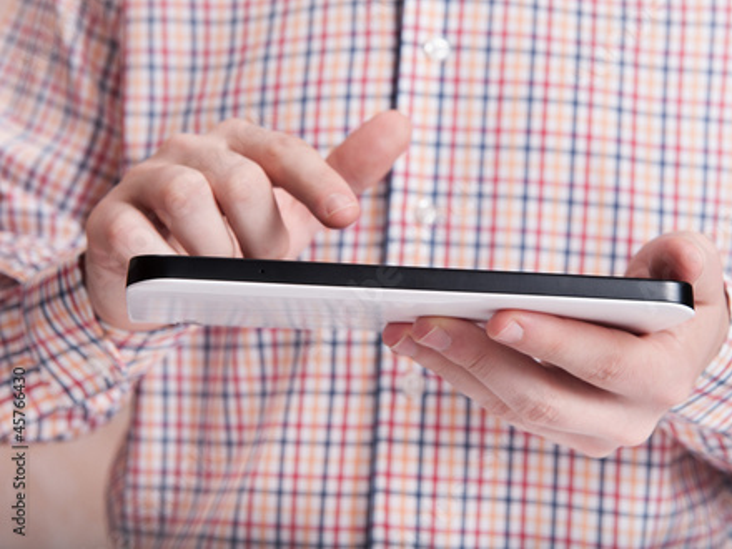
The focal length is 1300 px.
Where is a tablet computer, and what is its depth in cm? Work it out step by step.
Position in the image: (381, 295)
Endpoints: (127, 290), (691, 300)
Size in pixels = sqrt((691 - 127)^2 + (300 - 290)^2) = 564 px
True size: about 19.6 cm
Depth = focal length * true size / size in pixels = 1300 * 19.6 / 564 = 45.2 cm
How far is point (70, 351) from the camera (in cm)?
63.6
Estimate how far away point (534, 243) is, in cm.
66.2
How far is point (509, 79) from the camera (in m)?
0.673
